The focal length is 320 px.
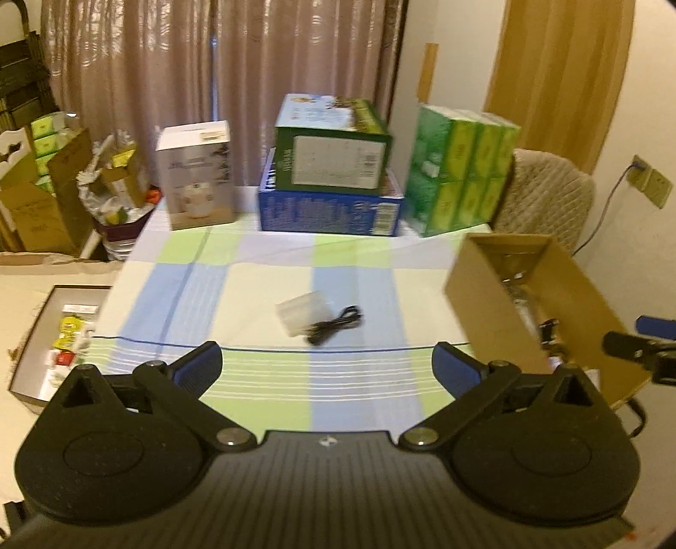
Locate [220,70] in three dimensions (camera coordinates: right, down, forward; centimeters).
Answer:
(-52.0, -91.4, 115.2)

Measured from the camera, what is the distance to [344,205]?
23.47 inches

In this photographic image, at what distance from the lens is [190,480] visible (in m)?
0.045

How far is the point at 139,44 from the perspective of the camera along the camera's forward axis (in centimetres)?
99.4

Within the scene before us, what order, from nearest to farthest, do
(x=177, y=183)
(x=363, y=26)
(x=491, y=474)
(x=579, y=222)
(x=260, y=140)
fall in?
(x=491, y=474) < (x=177, y=183) < (x=579, y=222) < (x=363, y=26) < (x=260, y=140)

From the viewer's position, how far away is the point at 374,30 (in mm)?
1094

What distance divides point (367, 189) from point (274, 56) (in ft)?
3.546

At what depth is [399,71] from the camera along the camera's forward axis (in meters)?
1.210

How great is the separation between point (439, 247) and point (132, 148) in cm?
109.4

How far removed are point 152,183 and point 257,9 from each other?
89.3 centimetres

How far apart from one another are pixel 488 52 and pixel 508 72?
0.236 feet

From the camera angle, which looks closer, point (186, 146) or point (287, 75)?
point (186, 146)

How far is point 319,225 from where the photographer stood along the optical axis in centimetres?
62.2

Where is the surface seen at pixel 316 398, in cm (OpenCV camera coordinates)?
(-2.7, 15.9, 38.8)

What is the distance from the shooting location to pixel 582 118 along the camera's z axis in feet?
2.151

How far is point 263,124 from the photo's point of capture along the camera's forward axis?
4.546 feet

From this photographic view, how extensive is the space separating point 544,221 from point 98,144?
2022 millimetres

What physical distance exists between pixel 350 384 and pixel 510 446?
1.224 ft

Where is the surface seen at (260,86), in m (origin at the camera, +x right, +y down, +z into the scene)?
(-0.354, -0.868, 1.264)

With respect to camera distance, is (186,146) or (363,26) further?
(363,26)

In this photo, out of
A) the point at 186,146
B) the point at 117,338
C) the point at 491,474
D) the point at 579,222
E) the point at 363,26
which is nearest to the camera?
the point at 491,474

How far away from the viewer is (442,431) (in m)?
0.064
